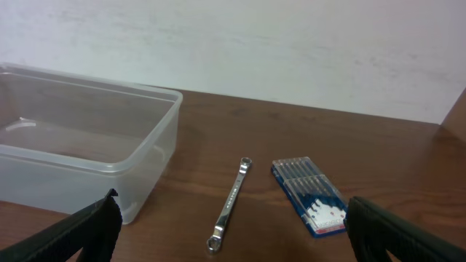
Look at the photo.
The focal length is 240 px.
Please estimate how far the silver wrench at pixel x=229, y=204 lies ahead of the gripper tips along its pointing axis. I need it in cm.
17.3 centimetres
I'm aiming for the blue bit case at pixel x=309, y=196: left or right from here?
right
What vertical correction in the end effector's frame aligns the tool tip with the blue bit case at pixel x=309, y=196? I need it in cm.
down: 15.2 centimetres
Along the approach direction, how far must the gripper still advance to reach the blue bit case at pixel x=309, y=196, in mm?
193 millimetres
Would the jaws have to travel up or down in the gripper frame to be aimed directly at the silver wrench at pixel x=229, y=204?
down
